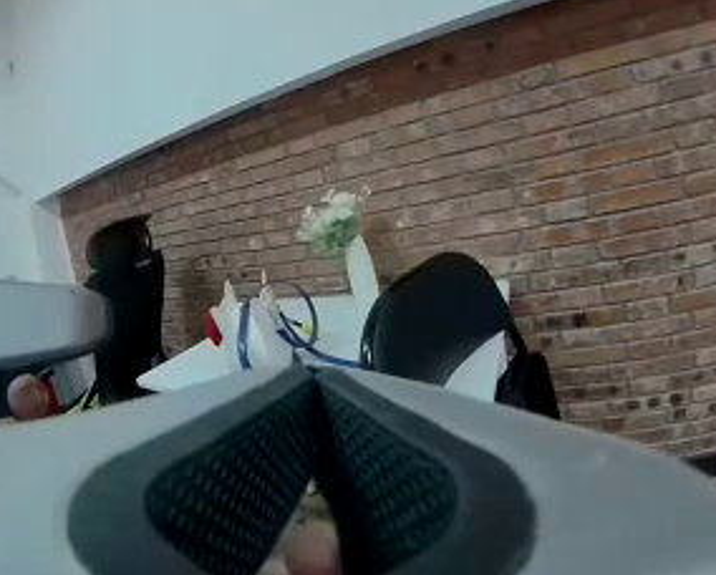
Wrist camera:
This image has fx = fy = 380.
point [313, 8] range from camera (inches):
32.6
chair (x, y):
[447, 319]
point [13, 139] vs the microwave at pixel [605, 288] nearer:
Not in this picture
point [644, 112] camera depth (inches):
29.4
